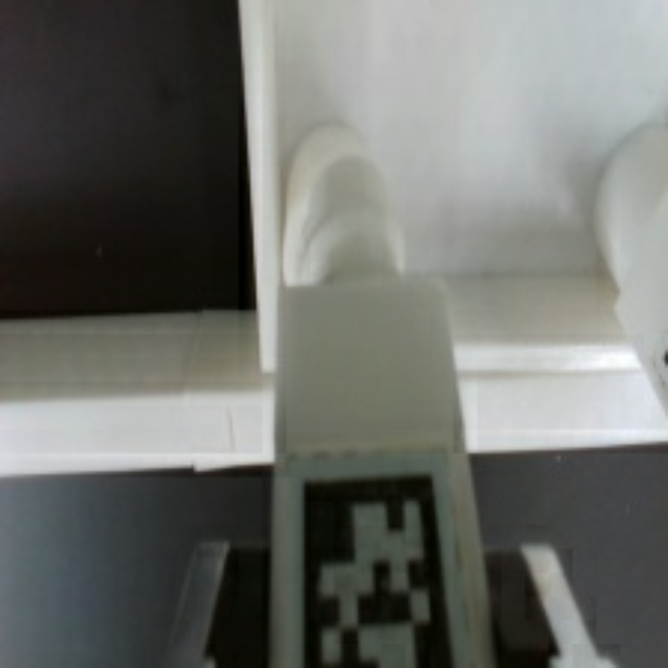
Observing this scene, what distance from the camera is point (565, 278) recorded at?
0.186 meters

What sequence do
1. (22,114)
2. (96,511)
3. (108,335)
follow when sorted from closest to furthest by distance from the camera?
(22,114), (108,335), (96,511)

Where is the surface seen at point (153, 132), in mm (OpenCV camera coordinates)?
(-65, -39, 166)

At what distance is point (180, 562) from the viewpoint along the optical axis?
0.240 meters

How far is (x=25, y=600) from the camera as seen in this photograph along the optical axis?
247mm

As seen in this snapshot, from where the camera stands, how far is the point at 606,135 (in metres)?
0.170

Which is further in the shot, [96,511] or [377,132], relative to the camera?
[96,511]

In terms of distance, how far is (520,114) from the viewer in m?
0.166

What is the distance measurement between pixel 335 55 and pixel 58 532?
7.39 inches

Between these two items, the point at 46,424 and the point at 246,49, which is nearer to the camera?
the point at 246,49

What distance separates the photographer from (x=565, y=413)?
0.584ft

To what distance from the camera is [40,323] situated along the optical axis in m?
0.187

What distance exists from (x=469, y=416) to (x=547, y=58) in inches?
2.96

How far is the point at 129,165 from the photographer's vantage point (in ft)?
0.555

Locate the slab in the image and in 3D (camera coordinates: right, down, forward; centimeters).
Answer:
(493, 120), at (5.5, -4.1, 16.7)

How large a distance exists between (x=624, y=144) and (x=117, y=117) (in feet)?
0.589

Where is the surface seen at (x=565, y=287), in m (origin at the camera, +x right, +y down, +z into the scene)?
(0.088, -0.009, 0.184)

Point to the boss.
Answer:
(344, 210)

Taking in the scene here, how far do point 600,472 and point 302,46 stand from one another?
0.178 m

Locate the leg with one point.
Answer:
[365, 418]
